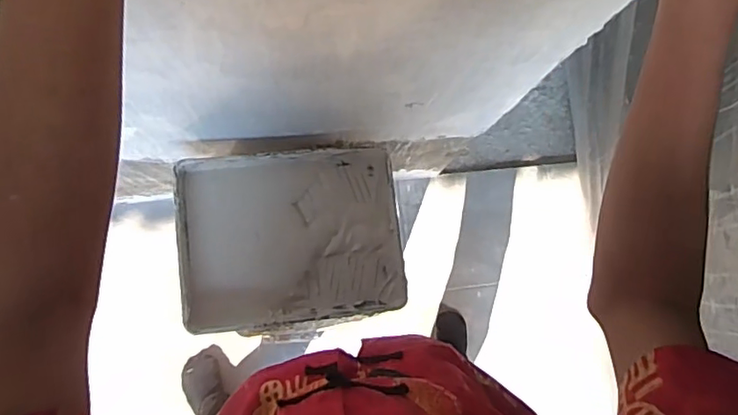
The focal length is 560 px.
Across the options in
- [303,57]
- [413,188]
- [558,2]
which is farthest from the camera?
[413,188]

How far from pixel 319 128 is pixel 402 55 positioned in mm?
303

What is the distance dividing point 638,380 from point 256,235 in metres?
0.69

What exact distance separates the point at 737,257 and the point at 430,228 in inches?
31.68

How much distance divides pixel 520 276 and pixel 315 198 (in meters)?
0.68

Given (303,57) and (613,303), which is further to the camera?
(303,57)

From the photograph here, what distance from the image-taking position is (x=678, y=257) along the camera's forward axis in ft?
1.14

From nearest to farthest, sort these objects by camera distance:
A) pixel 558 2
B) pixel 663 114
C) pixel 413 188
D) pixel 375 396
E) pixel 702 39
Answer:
pixel 702 39, pixel 663 114, pixel 375 396, pixel 558 2, pixel 413 188

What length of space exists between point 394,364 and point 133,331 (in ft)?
3.34

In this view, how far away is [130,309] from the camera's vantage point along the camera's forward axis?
136.3cm

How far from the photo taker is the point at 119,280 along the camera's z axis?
1.34 metres

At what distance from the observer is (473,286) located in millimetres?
1391

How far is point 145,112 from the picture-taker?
0.76 meters

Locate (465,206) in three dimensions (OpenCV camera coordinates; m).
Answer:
(0.244, -0.003, 1.426)

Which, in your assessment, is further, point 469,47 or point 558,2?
point 469,47

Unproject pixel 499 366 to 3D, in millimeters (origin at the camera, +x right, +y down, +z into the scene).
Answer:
(314, 381, 1349)

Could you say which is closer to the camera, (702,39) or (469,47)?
(702,39)

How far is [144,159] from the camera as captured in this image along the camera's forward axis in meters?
0.98

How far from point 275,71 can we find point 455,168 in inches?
34.38

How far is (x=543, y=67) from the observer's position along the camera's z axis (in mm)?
717

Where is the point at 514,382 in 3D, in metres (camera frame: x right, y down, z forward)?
(0.343, 0.414, 1.326)

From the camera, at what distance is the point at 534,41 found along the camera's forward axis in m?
0.63

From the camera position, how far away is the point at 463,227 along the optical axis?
1.42 metres
